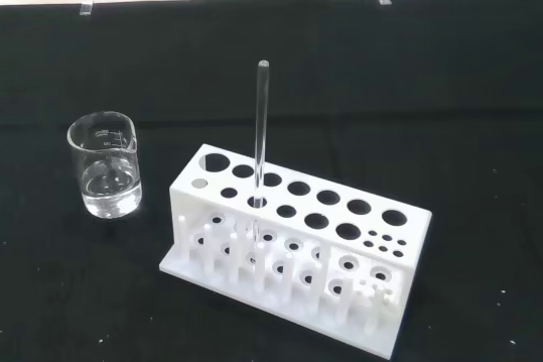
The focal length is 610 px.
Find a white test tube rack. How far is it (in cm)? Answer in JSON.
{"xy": [331, 263], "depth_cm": 57.1}
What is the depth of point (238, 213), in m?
0.557
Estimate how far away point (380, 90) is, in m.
0.843
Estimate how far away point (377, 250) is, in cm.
51.3
